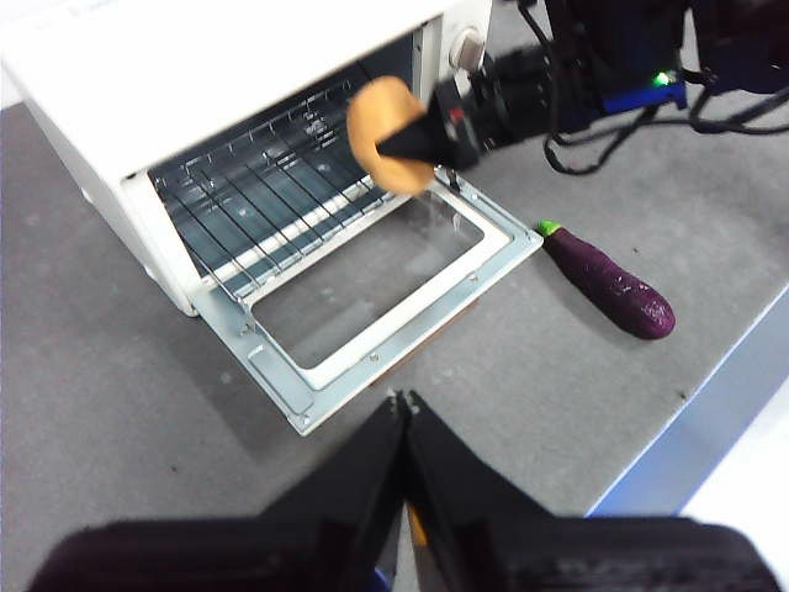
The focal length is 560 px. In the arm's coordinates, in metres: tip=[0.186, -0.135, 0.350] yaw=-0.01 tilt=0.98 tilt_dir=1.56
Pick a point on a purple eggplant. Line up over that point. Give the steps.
Purple eggplant: at (631, 302)
Where the gripper would land: below the picture
Error right in the picture ≈ 0.204 m
Error up in the picture ≈ 0.246 m
Picture right, in the arm's axes = (cos(yaw), sin(yaw)) = (cos(-0.01), sin(-0.01)) = (1.000, -0.010)
Picture up, in the arm's axes = (-sin(yaw), cos(yaw)) = (0.010, 1.000)
Move = error right × picture right + error up × picture up = 0.204 × (1.000, -0.010) + 0.246 × (0.010, 1.000) = (0.206, 0.244) m
New position = tip + move = (0.186, -0.135) + (0.206, 0.244) = (0.392, 0.109) m
Distance to move = √(0.206² + 0.244²) = 0.319 m
Lined up before the move (within 0.02 m)? 0.319 ≥ 0.02, so no
